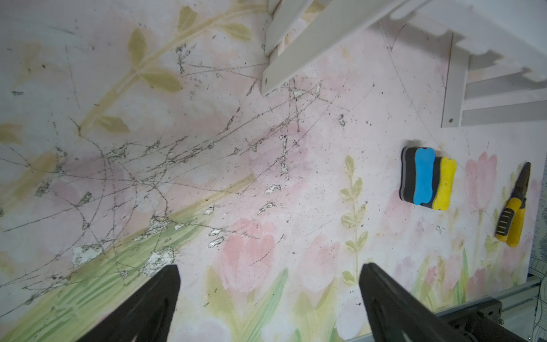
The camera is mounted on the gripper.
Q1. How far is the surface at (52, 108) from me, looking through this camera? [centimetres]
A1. 13.6cm

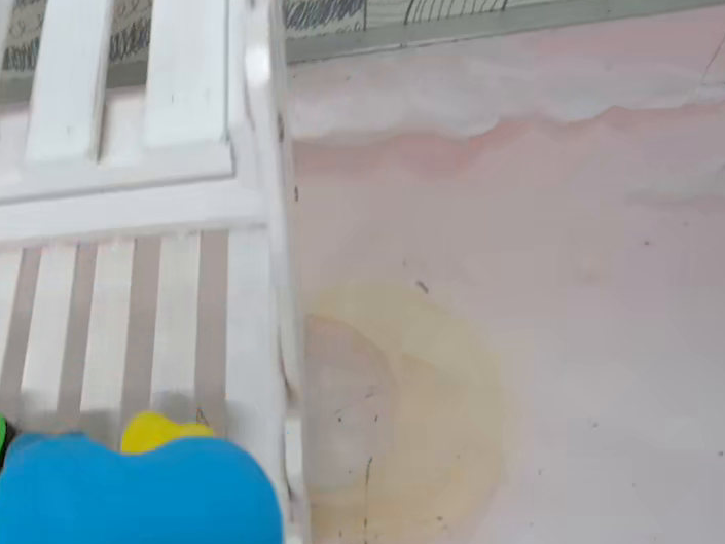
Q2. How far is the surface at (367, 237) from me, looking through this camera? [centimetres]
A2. 48.1cm

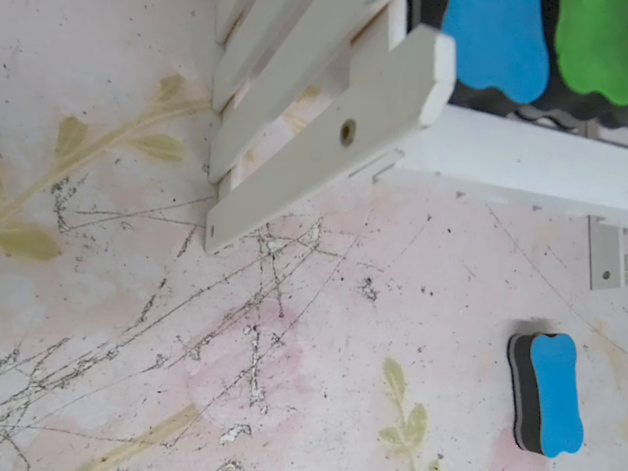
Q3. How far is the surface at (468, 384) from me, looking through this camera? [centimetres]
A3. 32.4cm

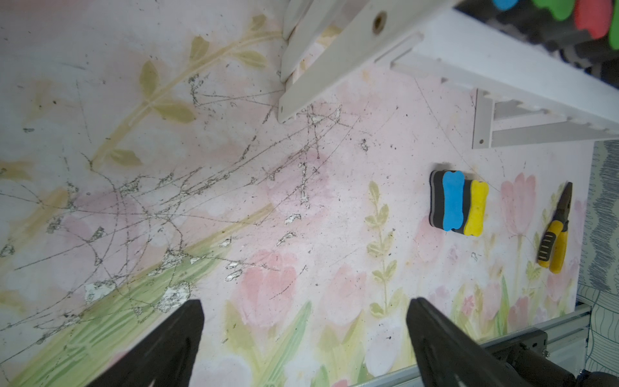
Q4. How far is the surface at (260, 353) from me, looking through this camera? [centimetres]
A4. 21.6cm

